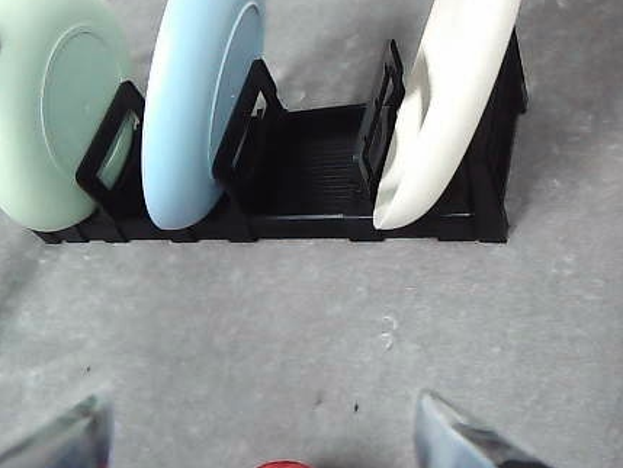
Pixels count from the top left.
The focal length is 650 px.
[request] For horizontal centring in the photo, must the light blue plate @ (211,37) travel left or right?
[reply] right
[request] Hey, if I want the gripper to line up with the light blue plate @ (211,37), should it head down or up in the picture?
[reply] up
